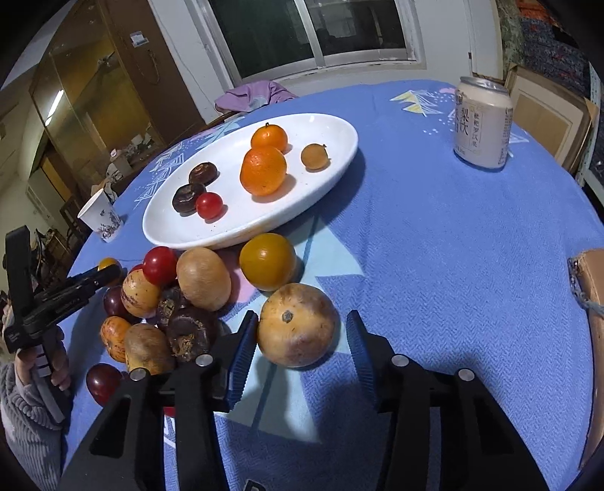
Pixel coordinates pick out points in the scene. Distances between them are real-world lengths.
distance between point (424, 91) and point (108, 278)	58.8 centimetres.
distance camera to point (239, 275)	17.4 centimetres.
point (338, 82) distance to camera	98.9 centimetres.
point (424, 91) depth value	32.4 centimetres.
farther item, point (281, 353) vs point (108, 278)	Point (108, 278).
